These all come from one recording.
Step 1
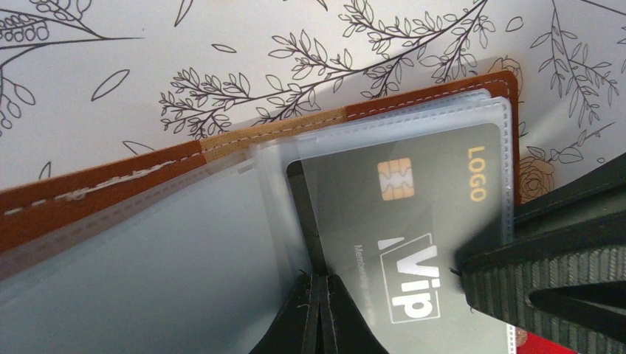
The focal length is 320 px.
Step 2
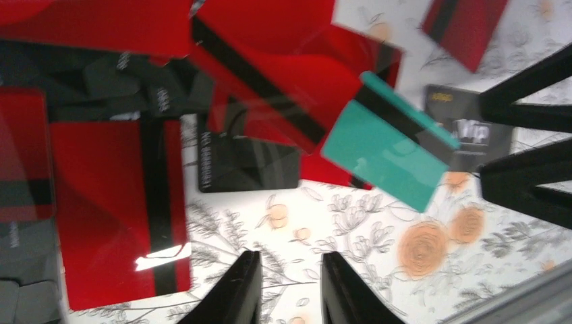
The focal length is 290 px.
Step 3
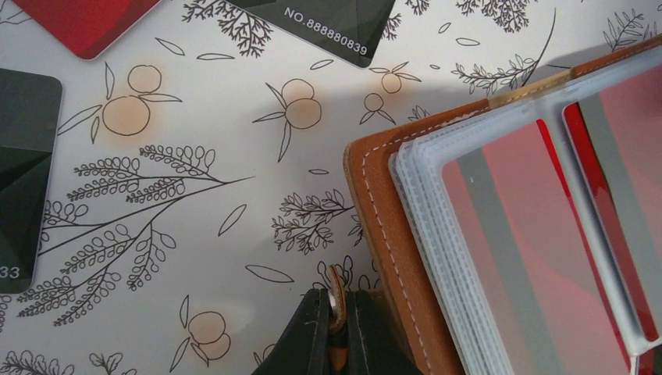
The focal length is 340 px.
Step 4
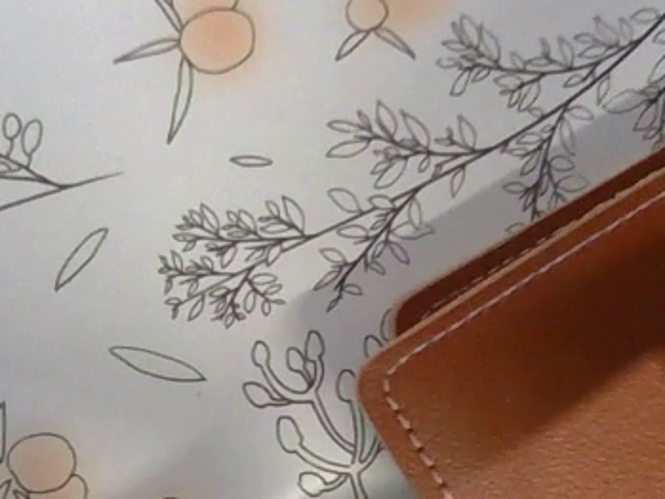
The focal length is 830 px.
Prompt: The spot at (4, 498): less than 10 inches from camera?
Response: Yes.

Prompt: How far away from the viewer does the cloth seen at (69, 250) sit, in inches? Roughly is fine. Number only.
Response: 5

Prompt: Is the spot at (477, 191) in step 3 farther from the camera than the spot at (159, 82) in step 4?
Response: No.

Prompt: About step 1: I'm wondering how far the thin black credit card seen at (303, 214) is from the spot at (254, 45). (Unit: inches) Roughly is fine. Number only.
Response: 2

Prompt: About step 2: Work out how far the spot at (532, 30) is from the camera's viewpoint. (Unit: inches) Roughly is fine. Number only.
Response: 8

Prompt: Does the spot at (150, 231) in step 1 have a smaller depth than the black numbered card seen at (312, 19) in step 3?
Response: Yes.

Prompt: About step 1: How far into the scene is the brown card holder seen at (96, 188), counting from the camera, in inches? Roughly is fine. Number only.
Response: 3

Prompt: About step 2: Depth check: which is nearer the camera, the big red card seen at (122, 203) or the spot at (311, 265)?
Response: big red card seen at (122, 203)

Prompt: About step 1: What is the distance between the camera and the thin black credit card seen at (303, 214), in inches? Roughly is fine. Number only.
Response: 3

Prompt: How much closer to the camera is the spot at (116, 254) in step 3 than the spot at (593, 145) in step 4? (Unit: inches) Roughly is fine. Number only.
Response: 2

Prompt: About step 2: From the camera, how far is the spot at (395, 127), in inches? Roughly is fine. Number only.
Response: 7

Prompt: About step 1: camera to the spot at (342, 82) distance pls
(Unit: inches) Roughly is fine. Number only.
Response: 4

